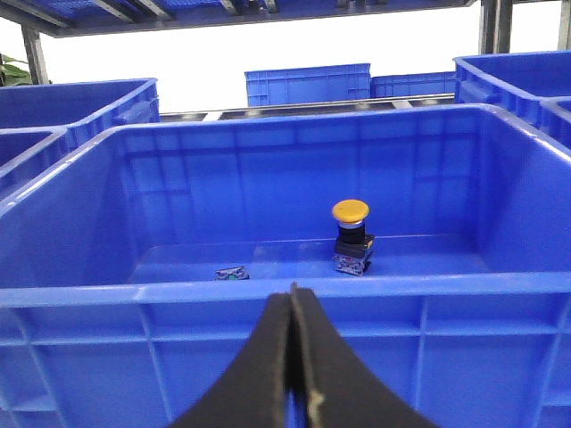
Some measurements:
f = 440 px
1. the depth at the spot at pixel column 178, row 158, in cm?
51.5cm
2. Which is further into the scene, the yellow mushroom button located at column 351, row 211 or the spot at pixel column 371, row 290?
the yellow mushroom button located at column 351, row 211
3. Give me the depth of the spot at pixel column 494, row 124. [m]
0.445m
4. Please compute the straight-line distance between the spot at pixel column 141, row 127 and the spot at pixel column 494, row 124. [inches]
14.9in
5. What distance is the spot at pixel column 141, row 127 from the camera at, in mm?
503mm
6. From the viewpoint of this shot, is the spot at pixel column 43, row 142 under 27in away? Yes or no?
yes
